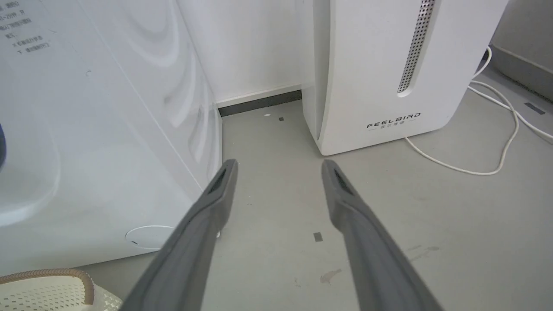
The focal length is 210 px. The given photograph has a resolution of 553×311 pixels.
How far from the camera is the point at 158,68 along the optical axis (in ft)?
1.179

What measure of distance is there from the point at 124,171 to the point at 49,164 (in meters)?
0.099

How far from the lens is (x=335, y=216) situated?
0.090 m

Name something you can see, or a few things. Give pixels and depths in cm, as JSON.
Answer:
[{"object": "white appliance", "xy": [379, 65], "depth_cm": 41.4}]

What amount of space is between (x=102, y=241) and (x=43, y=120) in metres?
0.292

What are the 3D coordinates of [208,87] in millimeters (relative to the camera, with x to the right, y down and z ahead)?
(-237, -233, 754)

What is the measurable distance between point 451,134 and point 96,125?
80.0 centimetres

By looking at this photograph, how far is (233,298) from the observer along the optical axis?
41.6 centimetres

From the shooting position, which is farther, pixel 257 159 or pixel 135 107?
pixel 257 159

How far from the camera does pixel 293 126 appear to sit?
74.9cm

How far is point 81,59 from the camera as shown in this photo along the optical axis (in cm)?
18.8

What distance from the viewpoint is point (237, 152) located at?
71.3cm

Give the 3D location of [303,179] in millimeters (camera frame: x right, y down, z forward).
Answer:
(78, 70, 588)

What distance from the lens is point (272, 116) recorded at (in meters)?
0.815

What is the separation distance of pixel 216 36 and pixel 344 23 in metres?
0.456

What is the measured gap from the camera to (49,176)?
28.6cm

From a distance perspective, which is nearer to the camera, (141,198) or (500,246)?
(141,198)

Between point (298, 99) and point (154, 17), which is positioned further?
point (298, 99)
